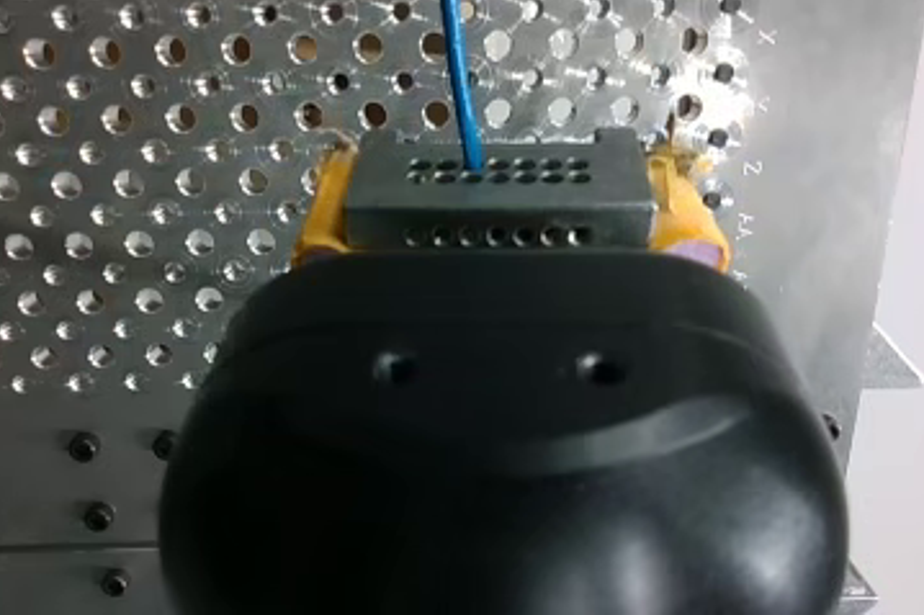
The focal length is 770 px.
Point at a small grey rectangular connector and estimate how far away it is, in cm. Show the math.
Position in the image: (557, 196)
Edge pixels: (350, 190), (649, 187)
Size in pixels = sqrt((649 - 350)^2 + (190 - 187)^2) = 299 px
Actual size: about 4.7 cm
Distance from the camera = focal length * actual size / size in pixels = 770 * 4.7 / 299 = 12.1 cm
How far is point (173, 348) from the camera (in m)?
0.272
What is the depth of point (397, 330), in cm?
8.2
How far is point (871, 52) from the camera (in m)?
0.244
